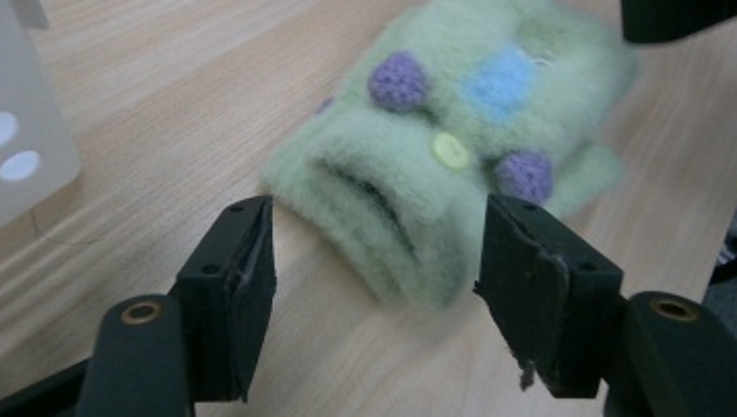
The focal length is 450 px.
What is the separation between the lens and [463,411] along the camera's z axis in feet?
0.428

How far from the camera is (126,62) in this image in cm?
14.8

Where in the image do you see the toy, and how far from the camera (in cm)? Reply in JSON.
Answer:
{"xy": [444, 135], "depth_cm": 10.5}

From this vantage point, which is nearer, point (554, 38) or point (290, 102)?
point (554, 38)

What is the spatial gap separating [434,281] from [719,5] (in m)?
0.102

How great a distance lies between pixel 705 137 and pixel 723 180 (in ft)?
0.080

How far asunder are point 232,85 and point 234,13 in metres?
0.037

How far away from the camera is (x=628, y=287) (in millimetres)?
168

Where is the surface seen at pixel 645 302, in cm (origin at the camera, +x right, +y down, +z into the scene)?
(3.8, 1.3, 6.4)

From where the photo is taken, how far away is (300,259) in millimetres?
136

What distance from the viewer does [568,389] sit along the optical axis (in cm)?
6.8

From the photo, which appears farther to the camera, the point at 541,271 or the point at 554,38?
the point at 554,38

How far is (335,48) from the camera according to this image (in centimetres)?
17.9

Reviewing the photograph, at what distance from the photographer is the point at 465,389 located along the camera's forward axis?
5.26 inches

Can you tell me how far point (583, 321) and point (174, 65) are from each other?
5.83 inches

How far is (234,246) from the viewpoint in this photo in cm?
7.4

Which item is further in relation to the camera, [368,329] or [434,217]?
[368,329]

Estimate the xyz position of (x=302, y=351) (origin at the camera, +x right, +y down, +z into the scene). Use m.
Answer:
(-0.018, 0.040, 0.124)
